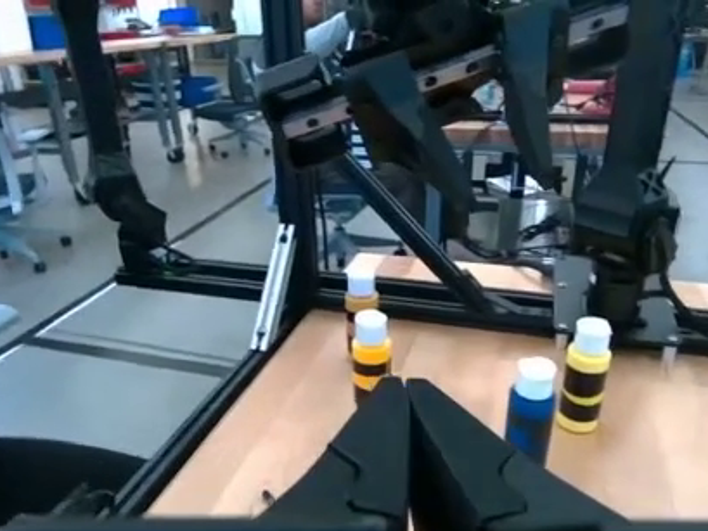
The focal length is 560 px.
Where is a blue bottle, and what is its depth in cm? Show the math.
Location: (528, 422)
Opposite edges: (508, 406), (552, 412)
Size in the image = sqrt((552 - 508)**2 + (412 - 406)**2) = 44 px
True size ~ 3.1 cm
Depth = focal length * true size / size in the image = 560 * 3.1 / 44 = 39.5 cm
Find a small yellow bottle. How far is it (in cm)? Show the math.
Location: (587, 353)
Opposite edges: (574, 431), (596, 317)
Size in the image = sqrt((596 - 574)**2 + (431 - 317)**2) = 116 px
True size ~ 10.2 cm
Depth = focal length * true size / size in the image = 560 * 10.2 / 116 = 49.2 cm
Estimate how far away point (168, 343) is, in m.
2.249
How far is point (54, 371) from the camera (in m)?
2.094
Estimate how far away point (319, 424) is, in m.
0.508
